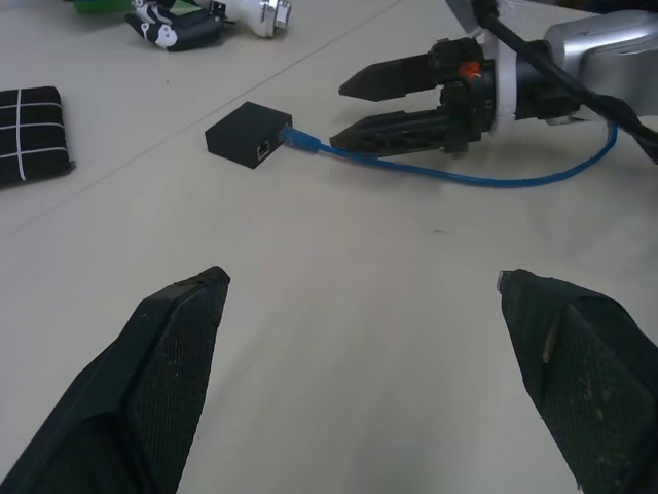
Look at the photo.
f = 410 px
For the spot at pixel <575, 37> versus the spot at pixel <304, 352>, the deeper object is the spot at pixel <575, 37>.
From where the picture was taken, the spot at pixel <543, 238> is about 25.8 centimeters away.
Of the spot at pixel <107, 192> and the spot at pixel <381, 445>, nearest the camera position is the spot at pixel <381, 445>.
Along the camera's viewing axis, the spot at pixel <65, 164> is 28.8 centimeters out.
